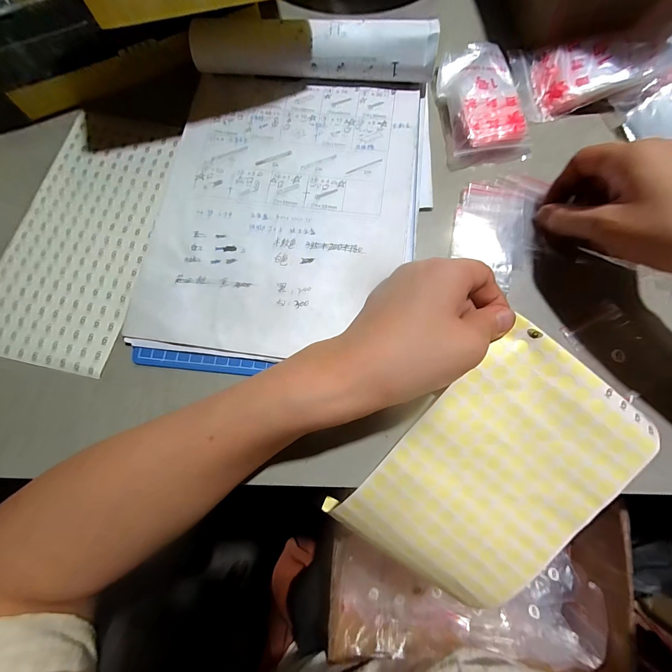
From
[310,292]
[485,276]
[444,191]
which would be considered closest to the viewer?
[485,276]

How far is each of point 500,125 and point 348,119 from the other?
0.438ft

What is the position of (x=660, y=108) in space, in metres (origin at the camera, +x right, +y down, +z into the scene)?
(0.285, -0.200, 0.276)

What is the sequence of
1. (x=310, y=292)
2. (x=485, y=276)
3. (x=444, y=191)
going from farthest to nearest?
(x=444, y=191)
(x=310, y=292)
(x=485, y=276)

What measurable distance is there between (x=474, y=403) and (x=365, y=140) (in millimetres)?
241

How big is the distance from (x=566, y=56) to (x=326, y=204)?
0.861 ft

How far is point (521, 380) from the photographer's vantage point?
0.214 metres

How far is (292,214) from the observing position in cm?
26.8

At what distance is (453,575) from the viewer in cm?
21.5

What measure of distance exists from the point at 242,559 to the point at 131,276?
3.164 feet

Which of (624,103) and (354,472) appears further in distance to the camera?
(624,103)

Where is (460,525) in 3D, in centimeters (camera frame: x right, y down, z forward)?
(8.4, 12.7, 21.2)

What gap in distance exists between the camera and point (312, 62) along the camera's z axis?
279 millimetres

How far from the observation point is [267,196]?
0.273 meters

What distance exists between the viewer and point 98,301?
10.12 inches

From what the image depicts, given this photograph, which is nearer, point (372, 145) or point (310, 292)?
point (310, 292)

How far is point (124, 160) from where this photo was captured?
29.3cm

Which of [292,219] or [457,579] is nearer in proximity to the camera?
[457,579]

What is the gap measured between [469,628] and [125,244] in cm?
47.5

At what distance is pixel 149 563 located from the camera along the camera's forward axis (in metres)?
0.859

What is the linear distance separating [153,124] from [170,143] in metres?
0.027

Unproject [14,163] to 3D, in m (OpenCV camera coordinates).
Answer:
(-0.299, -0.160, 0.293)

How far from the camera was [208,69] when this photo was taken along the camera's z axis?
0.964 ft
